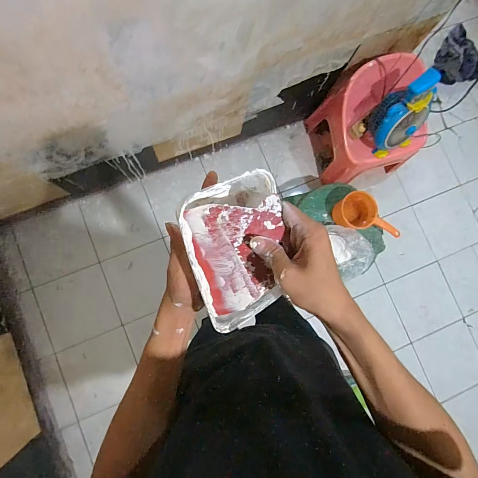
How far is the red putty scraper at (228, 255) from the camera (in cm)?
33.5
